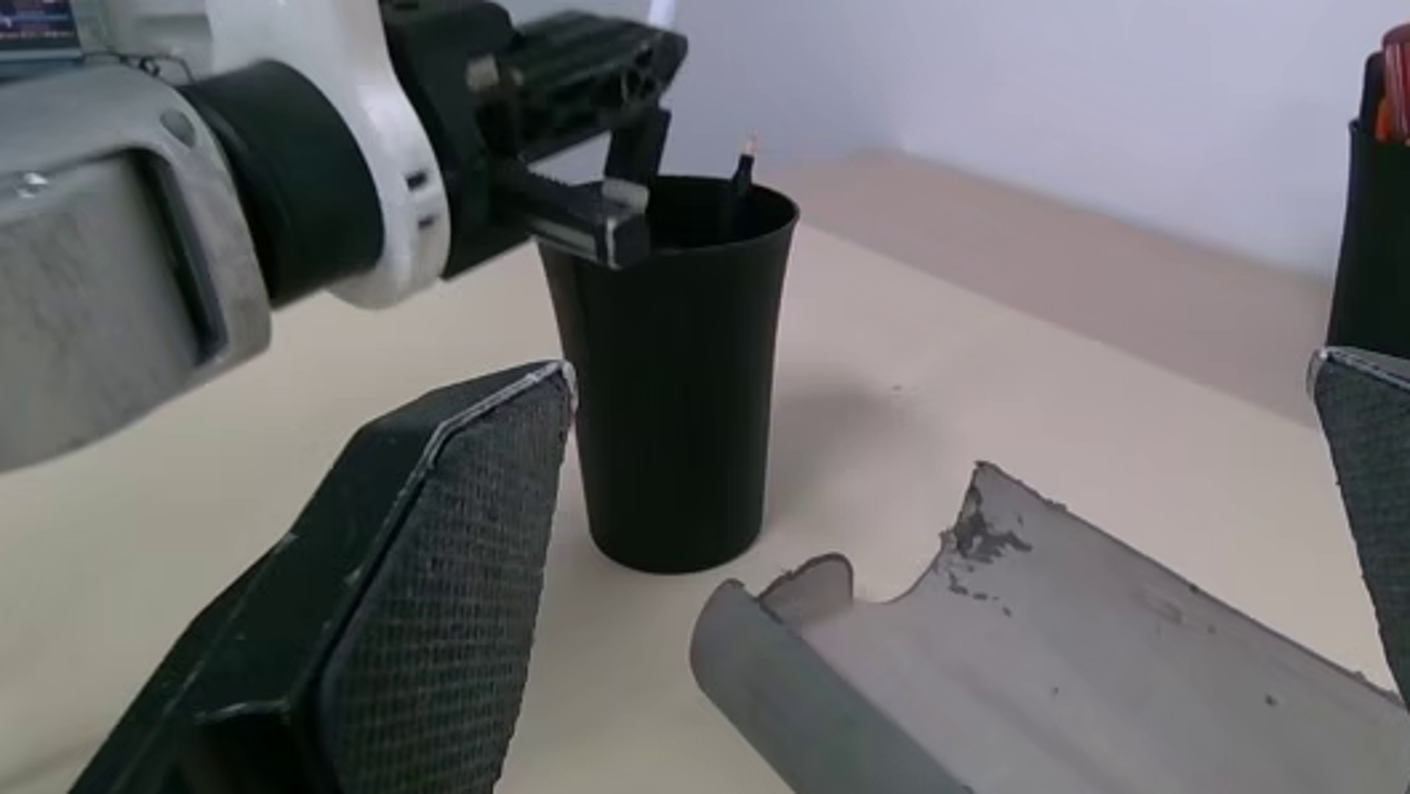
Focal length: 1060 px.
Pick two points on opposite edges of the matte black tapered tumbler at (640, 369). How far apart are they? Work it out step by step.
Real span ~ 6.7 cm
Endpoints: (569, 361), (770, 385)
Span in pixels = sqrt((770 - 569)**2 + (385 - 361)**2) = 202 px
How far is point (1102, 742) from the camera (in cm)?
28.6
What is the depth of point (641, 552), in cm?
34.4
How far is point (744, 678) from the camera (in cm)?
26.9
